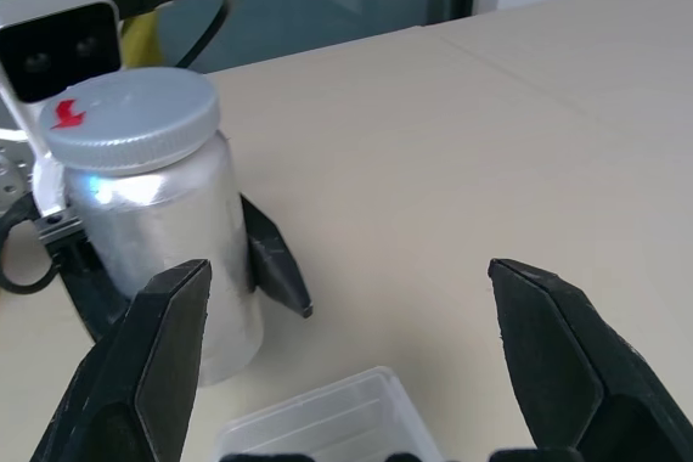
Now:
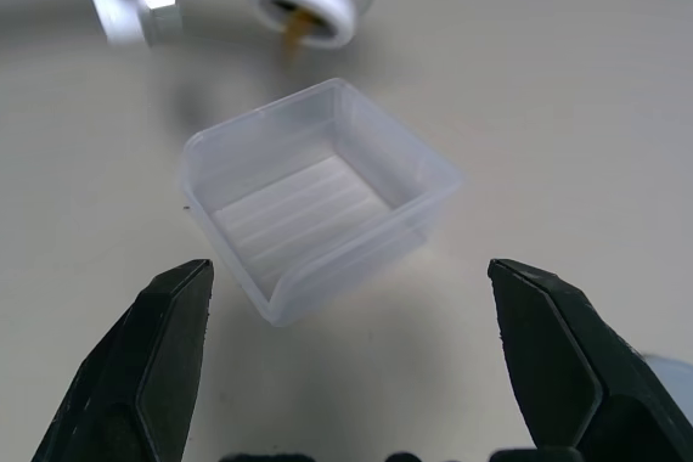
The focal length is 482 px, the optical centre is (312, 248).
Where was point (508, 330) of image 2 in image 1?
on the gripper
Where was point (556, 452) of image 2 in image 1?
on the gripper
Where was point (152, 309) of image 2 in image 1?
on the gripper
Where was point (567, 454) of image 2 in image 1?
on the gripper
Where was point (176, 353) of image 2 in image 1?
on the gripper
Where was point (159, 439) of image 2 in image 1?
on the gripper
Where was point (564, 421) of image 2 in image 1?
on the gripper
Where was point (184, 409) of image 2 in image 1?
on the gripper
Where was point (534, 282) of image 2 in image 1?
on the gripper
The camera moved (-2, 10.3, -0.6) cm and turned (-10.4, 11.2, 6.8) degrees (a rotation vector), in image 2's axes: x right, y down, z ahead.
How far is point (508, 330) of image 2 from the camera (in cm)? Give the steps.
In image 1: it moves with the camera, so can't triangulate
Depth: about 11.2 cm
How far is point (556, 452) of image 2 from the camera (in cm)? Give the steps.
In image 1: it moves with the camera, so can't triangulate
Depth: about 6.2 cm
